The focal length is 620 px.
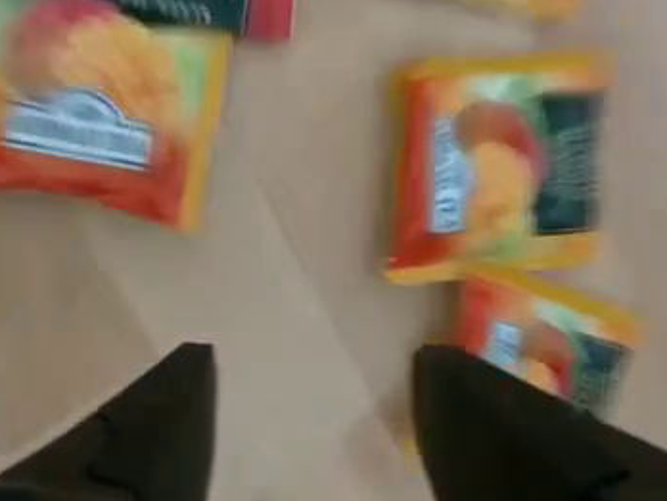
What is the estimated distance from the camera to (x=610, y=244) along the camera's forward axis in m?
0.213

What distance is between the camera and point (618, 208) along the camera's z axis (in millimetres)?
211

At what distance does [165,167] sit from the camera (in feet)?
0.487

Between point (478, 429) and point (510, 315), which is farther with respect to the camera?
point (510, 315)

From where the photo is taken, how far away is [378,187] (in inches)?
7.04

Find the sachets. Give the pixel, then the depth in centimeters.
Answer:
[493, 162], 18.7 centimeters

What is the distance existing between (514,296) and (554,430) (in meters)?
0.132

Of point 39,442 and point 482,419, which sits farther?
point 39,442

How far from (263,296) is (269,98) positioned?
5.4 cm

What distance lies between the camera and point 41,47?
132 millimetres

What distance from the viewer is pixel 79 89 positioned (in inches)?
5.37

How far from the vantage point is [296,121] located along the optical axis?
6.55 inches

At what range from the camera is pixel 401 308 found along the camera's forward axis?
0.188 meters

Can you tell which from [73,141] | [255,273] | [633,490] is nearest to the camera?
[633,490]

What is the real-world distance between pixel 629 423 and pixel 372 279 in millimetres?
116

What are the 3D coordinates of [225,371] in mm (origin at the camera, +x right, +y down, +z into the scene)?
(-31, 34, 171)

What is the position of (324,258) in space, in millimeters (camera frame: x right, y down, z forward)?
(-3, 2, 176)

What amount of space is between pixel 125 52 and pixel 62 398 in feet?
0.295
